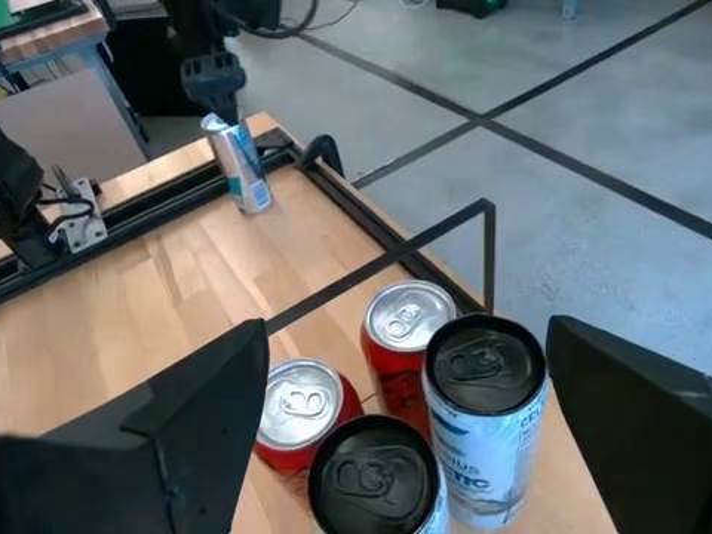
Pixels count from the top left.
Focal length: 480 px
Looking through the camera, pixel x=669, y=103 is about 204 cm away.
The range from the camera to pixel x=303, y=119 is 255 cm.
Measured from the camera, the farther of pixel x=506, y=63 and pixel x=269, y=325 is pixel x=506, y=63.
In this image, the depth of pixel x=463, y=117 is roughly 227 cm.
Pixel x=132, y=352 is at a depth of 53 cm.
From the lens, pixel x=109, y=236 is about 66 cm away.
